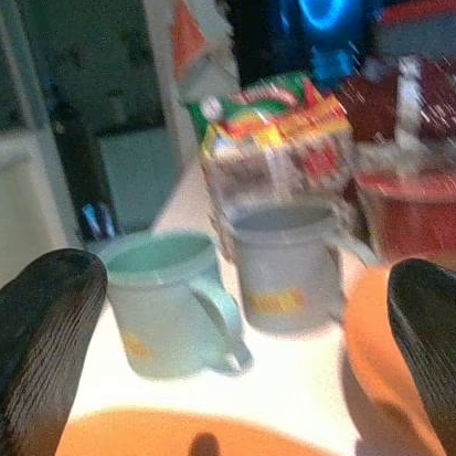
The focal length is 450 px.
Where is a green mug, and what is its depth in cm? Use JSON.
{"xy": [178, 318], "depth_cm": 28.2}
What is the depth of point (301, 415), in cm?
24.9
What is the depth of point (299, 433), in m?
0.237
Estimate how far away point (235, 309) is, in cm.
26.5
